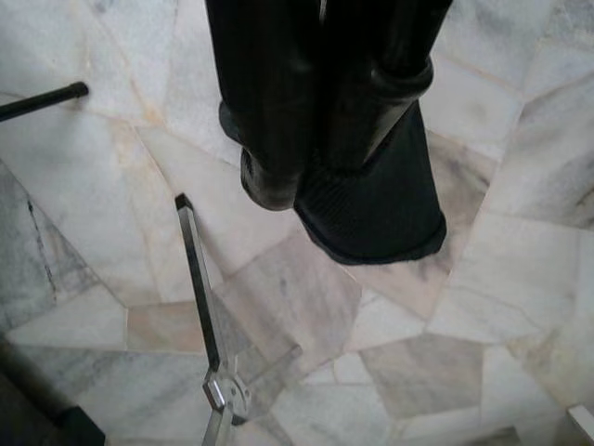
[request] Depth check: which is nearer the camera, the surface at [464, 47] or the marble floor at [390, 363]? Answer in a sentence. (Use 'null' if it's out of view.)
[reply] Between the marble floor at [390, 363] and the surface at [464, 47], the nearer to the camera turns out to be the surface at [464, 47].
